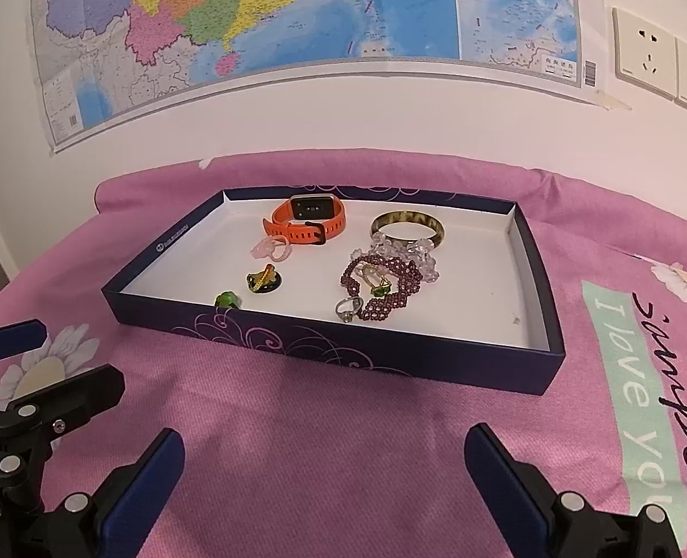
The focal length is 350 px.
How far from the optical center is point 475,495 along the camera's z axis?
0.378 feet

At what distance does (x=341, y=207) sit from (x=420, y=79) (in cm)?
18.2

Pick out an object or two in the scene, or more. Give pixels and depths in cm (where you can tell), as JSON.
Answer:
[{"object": "orange watch", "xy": [310, 221]}, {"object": "purple bead bracelet", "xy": [405, 285]}, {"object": "tortoiseshell bangle", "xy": [408, 225]}, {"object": "green bead", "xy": [227, 300]}, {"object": "dark blue box lid", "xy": [321, 340], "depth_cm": 17.2}, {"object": "pink ring", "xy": [273, 250]}]

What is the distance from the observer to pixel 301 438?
0.479 ft

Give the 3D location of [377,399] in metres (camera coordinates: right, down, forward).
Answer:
(0.017, 0.059, 0.162)

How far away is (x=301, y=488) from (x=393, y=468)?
41 millimetres

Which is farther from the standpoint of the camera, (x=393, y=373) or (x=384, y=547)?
(x=393, y=373)

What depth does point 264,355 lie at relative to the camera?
0.19 metres

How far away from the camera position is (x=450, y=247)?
10.80 inches

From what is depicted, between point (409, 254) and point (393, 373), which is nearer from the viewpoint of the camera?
point (393, 373)

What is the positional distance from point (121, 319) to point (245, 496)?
0.574 feet

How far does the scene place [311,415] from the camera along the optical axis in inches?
6.13

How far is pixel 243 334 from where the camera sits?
18.9 centimetres

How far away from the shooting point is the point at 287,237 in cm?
28.7

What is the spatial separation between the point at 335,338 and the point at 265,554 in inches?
4.18

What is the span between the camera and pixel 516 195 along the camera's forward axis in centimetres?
33.8

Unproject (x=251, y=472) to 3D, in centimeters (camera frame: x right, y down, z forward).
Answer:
(-4.0, 8.5, 13.1)

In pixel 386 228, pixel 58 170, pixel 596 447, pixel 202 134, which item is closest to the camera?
pixel 596 447
